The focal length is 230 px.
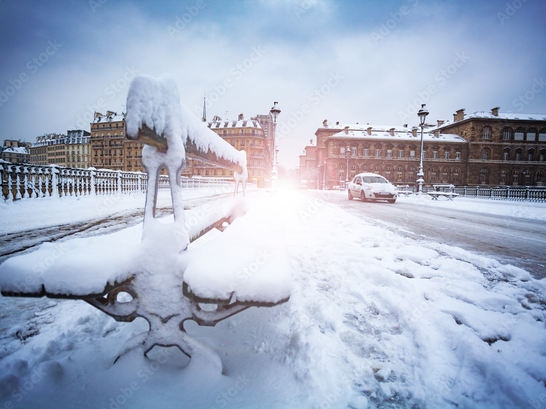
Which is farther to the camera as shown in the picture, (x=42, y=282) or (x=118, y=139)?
(x=118, y=139)

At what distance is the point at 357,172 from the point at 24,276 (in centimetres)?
4828

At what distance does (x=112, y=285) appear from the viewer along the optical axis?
0.98m

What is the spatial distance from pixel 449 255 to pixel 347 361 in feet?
8.97

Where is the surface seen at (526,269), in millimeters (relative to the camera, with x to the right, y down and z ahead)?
(2893, 744, 2753)

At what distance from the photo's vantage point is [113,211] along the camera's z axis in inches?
251

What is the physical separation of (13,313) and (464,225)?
773 cm

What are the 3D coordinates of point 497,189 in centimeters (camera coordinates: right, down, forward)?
(1857, -130, 1986)

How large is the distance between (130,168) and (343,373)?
2760 inches

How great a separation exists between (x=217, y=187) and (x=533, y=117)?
6315cm

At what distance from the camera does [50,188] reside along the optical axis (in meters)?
8.00

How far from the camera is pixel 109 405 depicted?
0.99 meters

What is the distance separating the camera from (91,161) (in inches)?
2509

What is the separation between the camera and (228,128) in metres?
59.9

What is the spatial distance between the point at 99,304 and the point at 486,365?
2.01m

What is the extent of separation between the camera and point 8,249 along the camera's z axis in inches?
109

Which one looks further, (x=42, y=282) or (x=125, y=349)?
(x=125, y=349)

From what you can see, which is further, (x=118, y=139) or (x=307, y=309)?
(x=118, y=139)

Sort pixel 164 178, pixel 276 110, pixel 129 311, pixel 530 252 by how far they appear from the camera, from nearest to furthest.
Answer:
pixel 129 311
pixel 530 252
pixel 276 110
pixel 164 178

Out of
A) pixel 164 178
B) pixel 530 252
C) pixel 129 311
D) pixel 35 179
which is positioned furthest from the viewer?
pixel 164 178

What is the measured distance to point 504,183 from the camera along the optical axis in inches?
1857

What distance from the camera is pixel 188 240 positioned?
4.40 feet

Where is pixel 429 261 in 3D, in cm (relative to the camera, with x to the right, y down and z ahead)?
(190, 69, 288)
